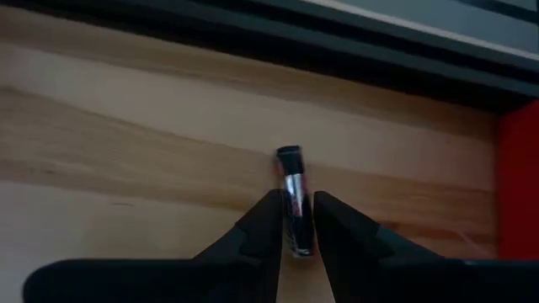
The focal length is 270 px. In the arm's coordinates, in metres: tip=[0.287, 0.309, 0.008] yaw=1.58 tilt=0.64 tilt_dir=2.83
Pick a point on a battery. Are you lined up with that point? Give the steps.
Battery: at (293, 189)
Spot straight below the gripper: (296, 201)
Error right in the picture: about -0.002 m
Error up in the picture: about 0.005 m
Picture right, in the arm's axes = (cos(yaw), sin(yaw)) = (cos(1.58), sin(1.58)) = (-0.009, 1.000)
Picture up, in the arm's axes = (-sin(yaw), cos(yaw)) = (-1.000, -0.009)
Move = error right * picture right + error up * picture up = -0.002 * (-0.009, 1.000) + 0.005 * (-1.000, -0.009) = (-0.005, -0.002) m
Target = tip + move = (0.287, 0.309) + (-0.005, -0.002) = (0.282, 0.307) m
Distance to move = sqrt((-0.005)^2 + (-0.002)^2) = 0.005 m
Lined up (within 0.02 m)? 0.005 < 0.02, so yes
